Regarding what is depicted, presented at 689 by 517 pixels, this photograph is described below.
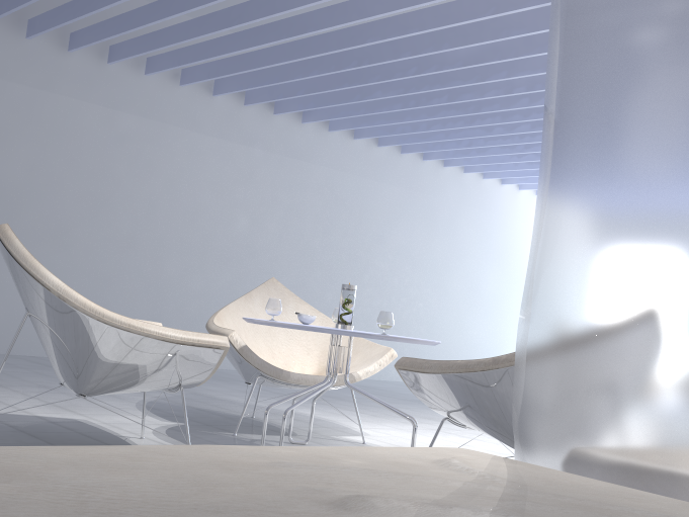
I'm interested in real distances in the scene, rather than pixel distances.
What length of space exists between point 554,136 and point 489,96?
5759 millimetres

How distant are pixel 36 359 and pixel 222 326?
2.98 m

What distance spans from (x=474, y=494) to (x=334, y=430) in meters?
3.85

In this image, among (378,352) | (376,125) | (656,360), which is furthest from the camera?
(376,125)

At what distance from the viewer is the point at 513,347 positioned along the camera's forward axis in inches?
440

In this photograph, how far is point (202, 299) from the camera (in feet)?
26.6

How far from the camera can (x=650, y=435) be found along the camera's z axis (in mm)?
1265

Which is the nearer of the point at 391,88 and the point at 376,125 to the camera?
the point at 391,88

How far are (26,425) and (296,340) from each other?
1.52 metres

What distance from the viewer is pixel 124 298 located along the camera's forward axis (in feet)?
24.9

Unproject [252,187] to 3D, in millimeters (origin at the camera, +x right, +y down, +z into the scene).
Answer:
(-868, -666, 8445)

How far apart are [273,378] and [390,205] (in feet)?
18.8

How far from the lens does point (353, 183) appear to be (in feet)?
30.5

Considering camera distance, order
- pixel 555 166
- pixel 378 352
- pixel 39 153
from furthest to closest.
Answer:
pixel 39 153
pixel 378 352
pixel 555 166

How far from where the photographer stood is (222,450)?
1000 millimetres

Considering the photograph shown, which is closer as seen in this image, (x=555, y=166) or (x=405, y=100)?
(x=555, y=166)

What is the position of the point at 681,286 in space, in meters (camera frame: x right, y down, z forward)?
(0.48, 0.04, 1.28)

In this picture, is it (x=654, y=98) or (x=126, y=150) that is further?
(x=126, y=150)

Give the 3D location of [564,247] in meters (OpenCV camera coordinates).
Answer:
(0.35, -0.02, 1.45)

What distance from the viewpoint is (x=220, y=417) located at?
15.1 ft

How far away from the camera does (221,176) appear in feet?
26.9

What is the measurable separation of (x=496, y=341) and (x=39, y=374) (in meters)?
6.50

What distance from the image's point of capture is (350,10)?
5.72m
